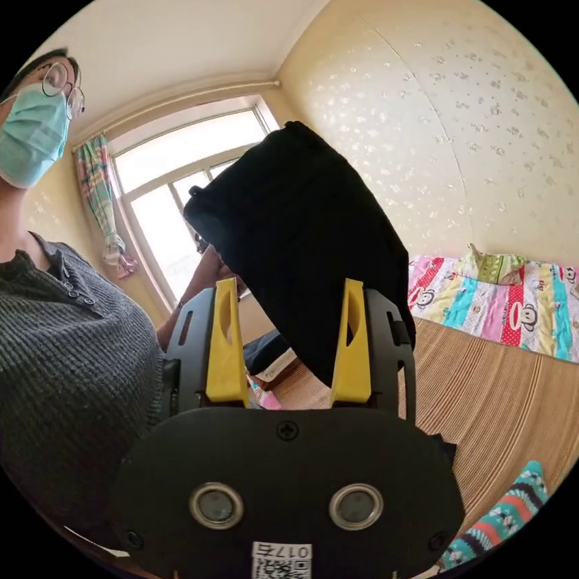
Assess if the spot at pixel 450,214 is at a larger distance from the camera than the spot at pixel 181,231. no
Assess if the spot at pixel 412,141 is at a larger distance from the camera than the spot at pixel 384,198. no
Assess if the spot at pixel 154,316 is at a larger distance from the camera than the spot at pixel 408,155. yes
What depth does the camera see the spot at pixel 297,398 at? approximately 76.7 centimeters
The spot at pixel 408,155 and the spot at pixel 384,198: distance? approximately 41.2 centimeters
